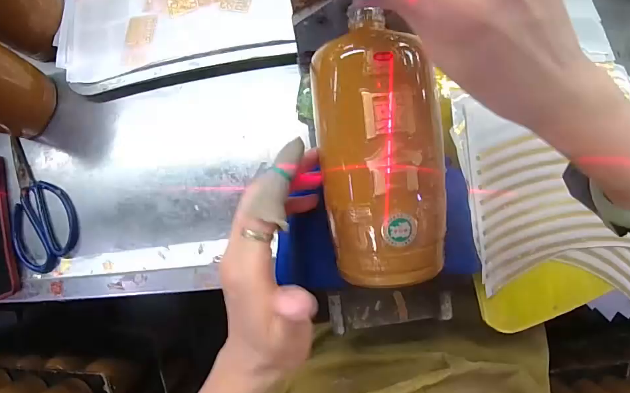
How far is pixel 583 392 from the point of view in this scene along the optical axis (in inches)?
25.99

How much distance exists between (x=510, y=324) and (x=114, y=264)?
15.21 inches

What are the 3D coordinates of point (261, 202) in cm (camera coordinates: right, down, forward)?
(-3.2, 0.3, 24.5)

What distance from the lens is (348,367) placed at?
1.256ft

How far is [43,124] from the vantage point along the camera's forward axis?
14.79 inches

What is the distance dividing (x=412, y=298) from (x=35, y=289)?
1.307 ft

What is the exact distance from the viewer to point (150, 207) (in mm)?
371

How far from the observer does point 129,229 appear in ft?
1.214

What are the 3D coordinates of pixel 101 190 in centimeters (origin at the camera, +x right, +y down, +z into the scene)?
(-21.6, -1.0, 37.4)

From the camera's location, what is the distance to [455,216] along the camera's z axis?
32.4cm

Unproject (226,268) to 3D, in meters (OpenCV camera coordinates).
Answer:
(-0.056, 0.045, 0.252)

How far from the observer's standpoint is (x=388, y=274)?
0.844 ft

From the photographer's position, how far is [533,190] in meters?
0.341

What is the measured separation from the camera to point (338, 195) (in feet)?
0.853
